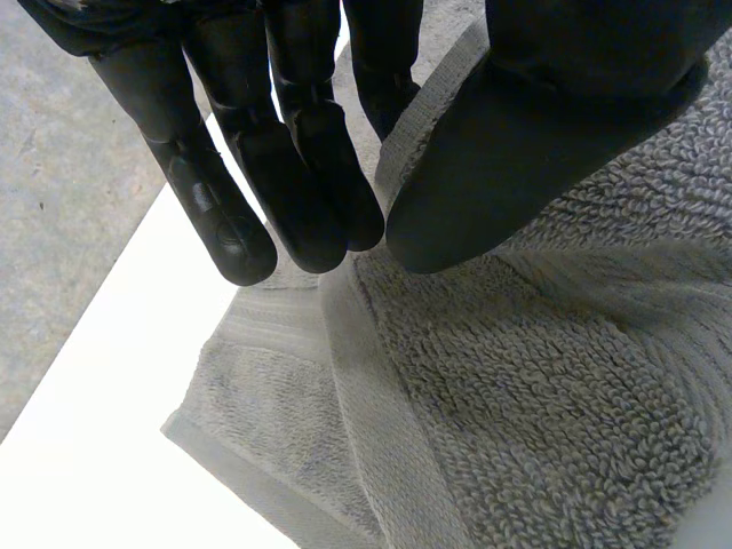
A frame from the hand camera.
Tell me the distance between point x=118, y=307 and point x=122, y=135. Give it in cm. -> 22.2 centimeters.
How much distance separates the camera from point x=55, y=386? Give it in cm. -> 49.1 centimeters.
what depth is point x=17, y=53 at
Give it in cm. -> 47.9 centimeters.
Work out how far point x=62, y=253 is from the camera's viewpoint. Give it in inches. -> 21.2 inches.
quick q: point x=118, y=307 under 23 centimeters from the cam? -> Nope.
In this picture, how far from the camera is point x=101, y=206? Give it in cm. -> 55.5 centimeters.
